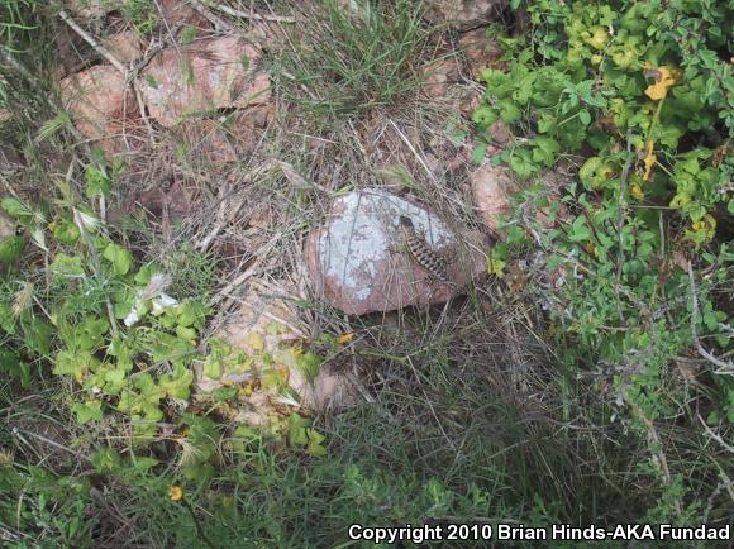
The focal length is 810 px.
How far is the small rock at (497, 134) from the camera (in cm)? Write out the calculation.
Edges: (491, 123), (508, 143)
Physical span: about 9.7 cm
Span in pixels = sqrt((508 - 491)^2 + (143 - 123)^2) = 26 px
Depth = focal length * physical span / span in pixels = 810 * 9.7 / 26 = 302.2 cm
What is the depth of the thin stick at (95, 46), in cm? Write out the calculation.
Edges: (58, 11), (129, 75)
Physical span: about 35.7 cm
Span in pixels = sqrt((129 - 58)^2 + (75 - 11)^2) = 96 px
Depth = focal length * physical span / span in pixels = 810 * 35.7 / 96 = 301.2 cm
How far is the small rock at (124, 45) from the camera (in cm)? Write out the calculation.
Edges: (109, 35), (136, 61)
Physical span: about 14.1 cm
Span in pixels = sqrt((136 - 109)^2 + (61 - 35)^2) = 37 px
Depth = focal length * physical span / span in pixels = 810 * 14.1 / 37 = 308.7 cm
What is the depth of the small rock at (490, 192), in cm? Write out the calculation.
Edges: (475, 167), (499, 226)
Physical span: about 22.3 cm
Span in pixels = sqrt((499 - 475)^2 + (226 - 167)^2) = 64 px
Depth = focal length * physical span / span in pixels = 810 * 22.3 / 64 = 282.2 cm
